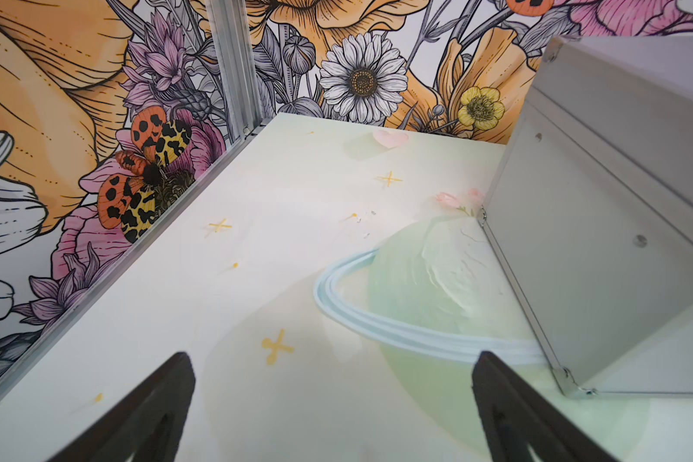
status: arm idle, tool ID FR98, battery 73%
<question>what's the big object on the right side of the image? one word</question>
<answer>Case</answer>
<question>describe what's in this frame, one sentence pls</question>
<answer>Two dark gripper fingers reach over a white surface painted with a ringed planet and yellow stars, with a grey metal-edged case on the right and colorful floral panels behind.</answer>
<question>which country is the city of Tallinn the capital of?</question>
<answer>Tallinn is the capital of Estonia.</answer>
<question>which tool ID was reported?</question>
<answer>The tool ID reported is FR98.</answer>
<question>Horizontal and vertical move so the jaws point at the silver metal case at (628,222) in centimeters? A rough figure will do. Spell it out.</question>
<answer>Right fifteen centimetres and up one centimetre</answer>
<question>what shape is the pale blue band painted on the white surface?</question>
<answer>It's a curved loop, like part of an oval ring.</answer>
